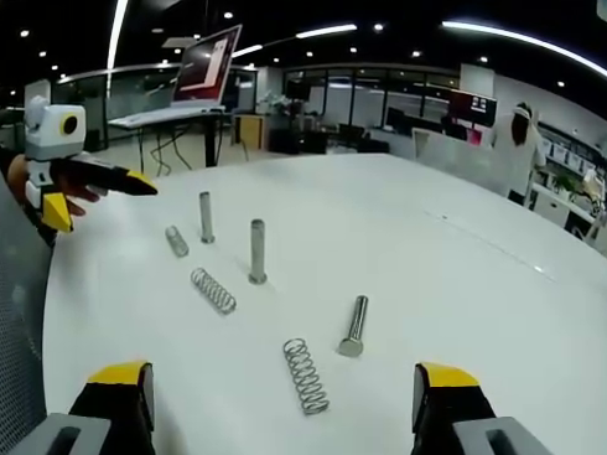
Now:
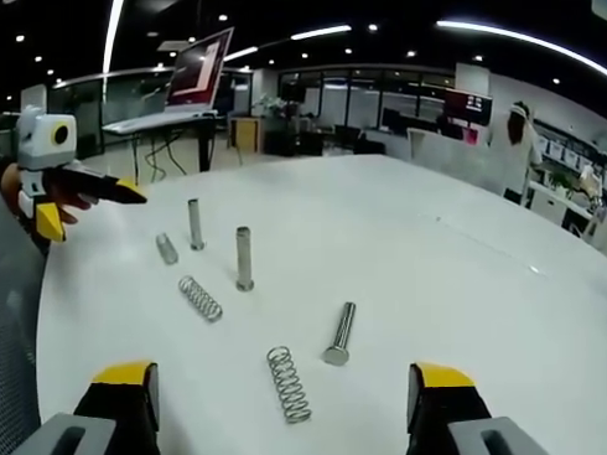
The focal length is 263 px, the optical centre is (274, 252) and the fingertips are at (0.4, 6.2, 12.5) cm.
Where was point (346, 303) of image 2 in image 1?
[358, 297]
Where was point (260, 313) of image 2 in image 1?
[274, 306]
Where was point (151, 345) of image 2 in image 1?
[162, 339]
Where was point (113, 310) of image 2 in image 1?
[122, 303]
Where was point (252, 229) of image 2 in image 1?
[266, 222]
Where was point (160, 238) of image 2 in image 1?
[170, 231]
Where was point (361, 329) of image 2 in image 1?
[373, 322]
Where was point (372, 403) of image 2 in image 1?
[386, 395]
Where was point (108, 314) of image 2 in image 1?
[117, 306]
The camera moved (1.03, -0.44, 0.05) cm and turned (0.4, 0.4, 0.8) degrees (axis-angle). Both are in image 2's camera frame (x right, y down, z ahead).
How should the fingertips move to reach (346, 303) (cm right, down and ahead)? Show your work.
In image 1: (358, 297)
Lens distortion: too large to triangulate
Estimated depth ≈ 21.8 cm
Right of the camera ≈ 6.2 cm
Down from the camera ≈ 4.4 cm
From the fingertips = (right, down, depth) - fingertips = (6.2, 4.4, 21.8) - (0.4, 6.2, 12.5) = (5.8, -1.8, 9.3) cm
Between the fingers? no
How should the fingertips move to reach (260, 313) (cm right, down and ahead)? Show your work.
In image 1: (274, 306)
Lens distortion: small
Without the rotation = (274, 306) rotated by (-0.4, -0.4, -0.8) degrees = (273, 308)
Shift in x = 273 - 260 = 13 px
Pixels from centre = 273 - 274 = -1 px
Depth = (focal length * move right - pixels from centre * move ahead) / shift = (263 * 1.03 - (-1) * 0.05) / 13 = (270.89 - (-0.05)) / 13 = 270.94 / 13 = 20.8 cm
Right of the camera = (x - centre x) * depth / focal length = (260 - 274) * 20.8 / 263 = -1.1 cm
Down from the camera = (y - centre y) * depth / focal length = (313 - 252) * 20.8 / 263 = 4.8 cm
From the fingertips = (right, down, depth) - fingertips = (-1.1, 4.8, 20.8) - (0.4, 6.2, 12.5) = (-1.5, -1.4, 8.3) cm
Between the fingers? no
